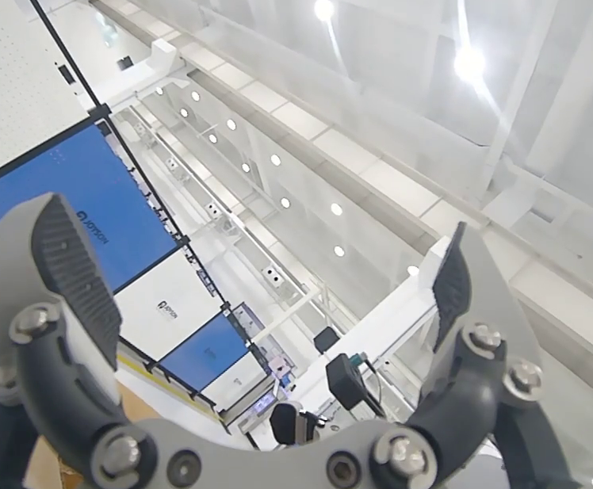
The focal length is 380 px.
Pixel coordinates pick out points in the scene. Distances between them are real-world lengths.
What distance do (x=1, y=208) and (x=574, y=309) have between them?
914.3 cm

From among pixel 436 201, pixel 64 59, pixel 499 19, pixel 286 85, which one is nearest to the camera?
pixel 64 59

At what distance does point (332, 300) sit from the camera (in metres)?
12.116

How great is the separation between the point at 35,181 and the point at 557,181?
29.598 feet

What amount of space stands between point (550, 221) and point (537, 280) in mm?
1454

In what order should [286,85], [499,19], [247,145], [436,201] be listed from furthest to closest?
[247,145]
[286,85]
[436,201]
[499,19]

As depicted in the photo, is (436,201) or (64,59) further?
(436,201)

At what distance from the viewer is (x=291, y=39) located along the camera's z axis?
10.418 meters

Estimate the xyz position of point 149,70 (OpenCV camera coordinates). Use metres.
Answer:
(-4.984, -5.904, 11.962)

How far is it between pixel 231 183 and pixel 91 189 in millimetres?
11320

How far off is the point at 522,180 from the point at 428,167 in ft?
6.789

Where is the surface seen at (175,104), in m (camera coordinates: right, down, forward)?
(-4.653, -5.433, 13.895)

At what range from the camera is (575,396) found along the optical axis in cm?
851.8

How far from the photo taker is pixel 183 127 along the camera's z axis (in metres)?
14.019

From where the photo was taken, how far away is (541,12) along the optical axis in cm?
613.5

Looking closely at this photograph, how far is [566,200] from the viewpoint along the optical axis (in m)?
7.887

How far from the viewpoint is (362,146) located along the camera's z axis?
33.742 ft

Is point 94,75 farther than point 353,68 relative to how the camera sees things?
Yes

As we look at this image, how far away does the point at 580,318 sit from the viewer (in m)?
7.528

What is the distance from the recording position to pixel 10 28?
5.371 ft

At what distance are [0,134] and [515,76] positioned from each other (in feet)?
27.795

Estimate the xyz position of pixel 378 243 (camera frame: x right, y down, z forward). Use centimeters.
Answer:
(234.3, -3.7, 1111.0)

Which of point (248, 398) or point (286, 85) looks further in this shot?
point (286, 85)
